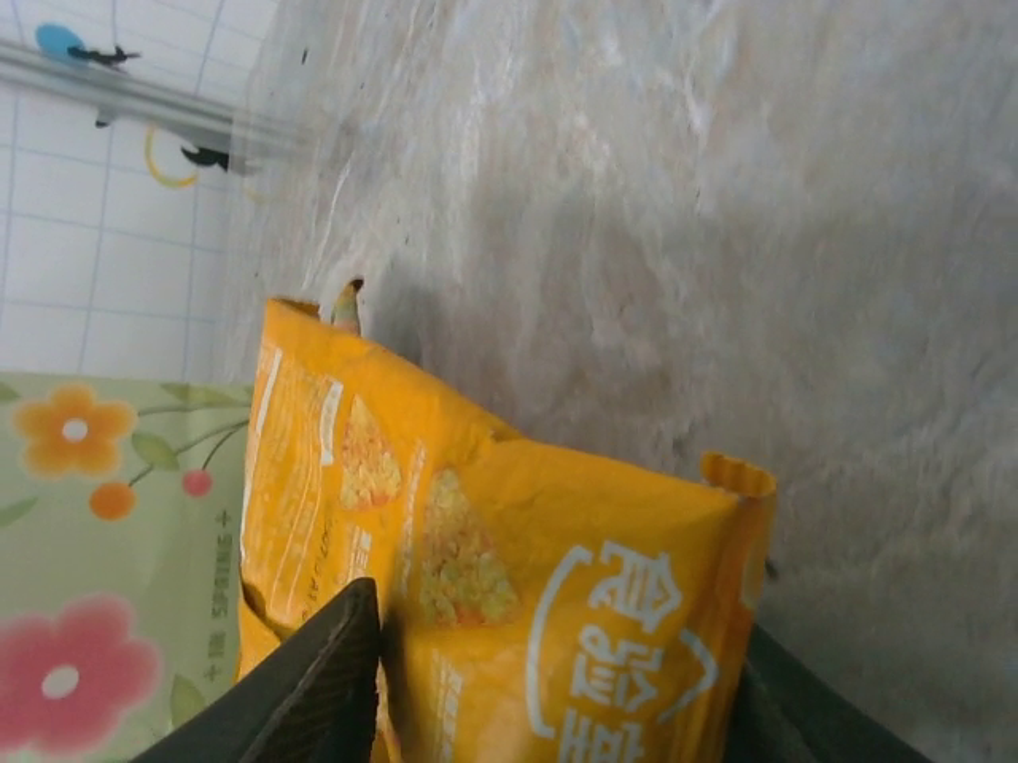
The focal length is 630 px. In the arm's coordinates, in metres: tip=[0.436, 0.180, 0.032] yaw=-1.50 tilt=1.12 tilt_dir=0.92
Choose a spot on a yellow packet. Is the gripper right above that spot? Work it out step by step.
Yellow packet: pixel (567, 592)
Spot straight below the gripper: (528, 609)
Offset right in the image ≈ 0.028 m
Offset up in the image ≈ 0.007 m
Image right, in the arm's axes = (cos(yaw), sin(yaw)) = (cos(-1.50), sin(-1.50)) = (0.071, -0.997)
Image up, in the arm's axes = (-sin(yaw), cos(yaw)) = (0.997, 0.071)
Move = offset right × image right + offset up × image up = 0.028 × (0.071, -0.997) + 0.007 × (0.997, 0.071) = (0.009, -0.027) m
New position = tip + move = (0.436, 0.180) + (0.009, -0.027) = (0.445, 0.153) m
Distance to move = √(0.009² + (-0.027)²) = 0.028 m
Lined up (within 0.02 m)? 0.028 ≥ 0.02, so no
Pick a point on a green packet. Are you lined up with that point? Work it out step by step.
Green packet: pixel (121, 472)
Spot straight below the gripper: (528, 609)
Offset right in the image ≈ -0.241 m
Offset up in the image ≈ 0.029 m
Image right, in the arm's axes = (cos(yaw), sin(yaw)) = (cos(-1.50), sin(-1.50)) = (0.071, -0.997)
Image up, in the arm's axes = (-sin(yaw), cos(yaw)) = (0.997, 0.071)
Move = offset right × image right + offset up × image up = -0.241 × (0.071, -0.997) + 0.029 × (0.997, 0.071) = (0.012, 0.242) m
New position = tip + move = (0.436, 0.180) + (0.012, 0.242) = (0.448, 0.422) m
Distance to move = √(0.012² + 0.242²) = 0.242 m
Lined up (within 0.02 m)? 0.242 ≥ 0.02, so no
